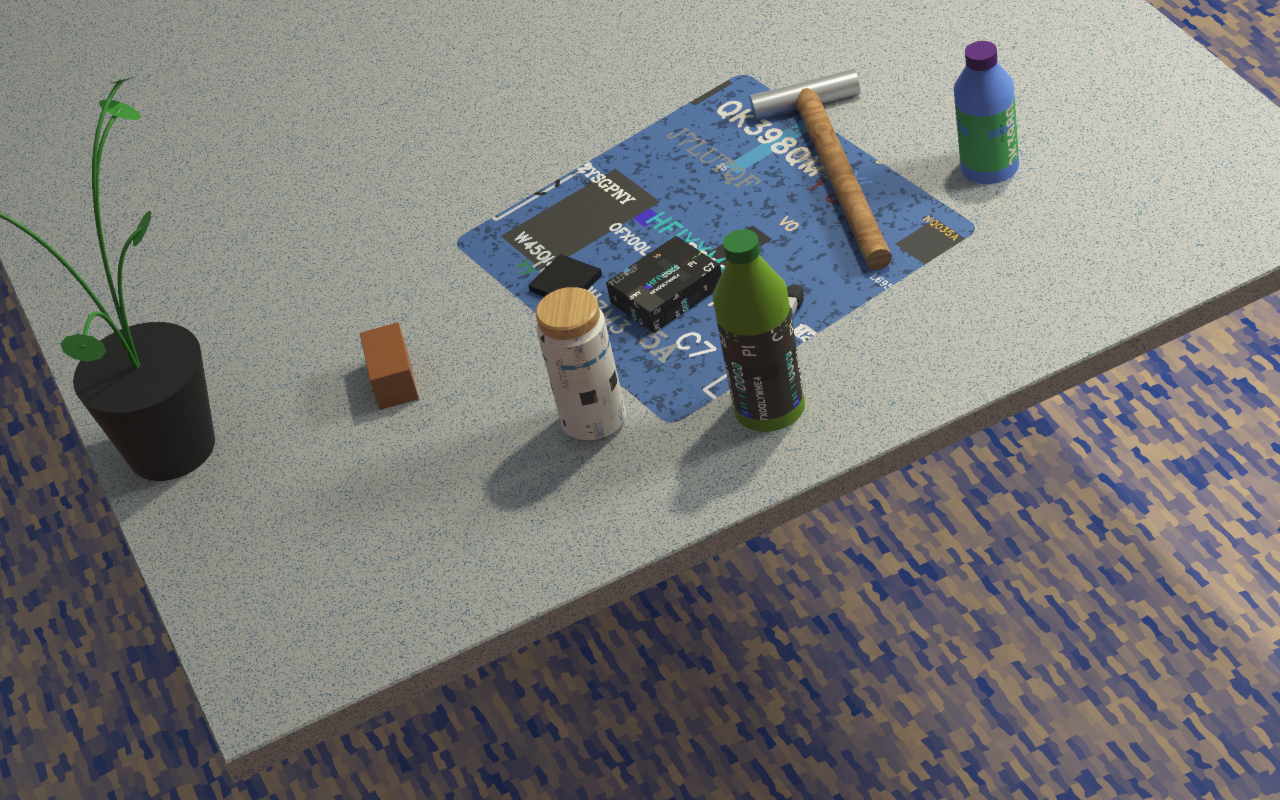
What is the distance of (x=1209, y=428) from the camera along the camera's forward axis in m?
3.11

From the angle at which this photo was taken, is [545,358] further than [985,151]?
No

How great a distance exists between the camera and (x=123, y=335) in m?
2.21

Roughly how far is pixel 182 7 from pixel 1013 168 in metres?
1.03

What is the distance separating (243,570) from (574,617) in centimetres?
30.5

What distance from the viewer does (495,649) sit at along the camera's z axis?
2022 mm

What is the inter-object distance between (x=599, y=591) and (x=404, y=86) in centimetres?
78.9

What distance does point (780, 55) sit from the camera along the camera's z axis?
2532 mm

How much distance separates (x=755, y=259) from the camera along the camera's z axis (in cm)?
202.5

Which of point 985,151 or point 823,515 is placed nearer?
point 985,151

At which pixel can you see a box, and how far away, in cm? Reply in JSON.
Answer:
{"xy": [664, 284], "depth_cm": 225.5}

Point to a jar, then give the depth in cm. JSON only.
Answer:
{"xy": [580, 363], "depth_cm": 208.9}

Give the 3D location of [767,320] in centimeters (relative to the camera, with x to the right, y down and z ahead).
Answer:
(10.9, -6.8, 204.4)

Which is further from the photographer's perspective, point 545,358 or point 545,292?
point 545,292

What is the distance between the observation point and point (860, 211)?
2.29 m

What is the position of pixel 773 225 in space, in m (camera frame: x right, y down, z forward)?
(0.130, -0.170, 2.334)

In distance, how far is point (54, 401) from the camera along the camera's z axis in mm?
3519

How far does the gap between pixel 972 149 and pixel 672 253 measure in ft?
1.00

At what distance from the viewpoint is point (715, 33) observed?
2.58 metres
